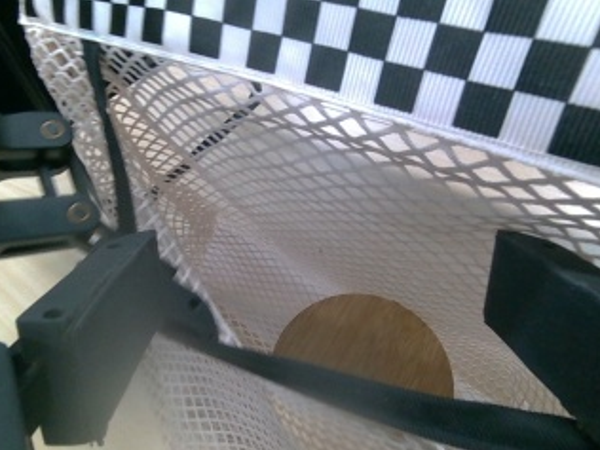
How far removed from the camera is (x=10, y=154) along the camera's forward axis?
10.0 centimetres

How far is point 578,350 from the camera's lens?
7.2cm

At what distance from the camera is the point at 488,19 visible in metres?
0.069

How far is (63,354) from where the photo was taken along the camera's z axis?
59 millimetres

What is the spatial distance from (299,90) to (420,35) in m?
0.026

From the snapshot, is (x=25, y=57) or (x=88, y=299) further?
(x=25, y=57)

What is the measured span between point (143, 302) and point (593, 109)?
0.281ft

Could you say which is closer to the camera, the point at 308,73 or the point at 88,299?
the point at 88,299

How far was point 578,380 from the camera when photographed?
7.2cm

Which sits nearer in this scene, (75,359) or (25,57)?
(75,359)

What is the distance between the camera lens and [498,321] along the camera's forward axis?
0.099m

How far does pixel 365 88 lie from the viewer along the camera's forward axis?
0.080 metres

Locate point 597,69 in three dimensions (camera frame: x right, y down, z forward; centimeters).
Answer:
(4.5, -2.4, 6.4)

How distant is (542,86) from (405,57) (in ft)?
0.076

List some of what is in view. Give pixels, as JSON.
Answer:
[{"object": "wooden disc", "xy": [367, 344]}]

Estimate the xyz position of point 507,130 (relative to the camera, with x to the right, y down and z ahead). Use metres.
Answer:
(0.035, -0.016, 0.071)

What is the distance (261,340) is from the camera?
0.817 feet

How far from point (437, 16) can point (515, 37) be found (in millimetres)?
13
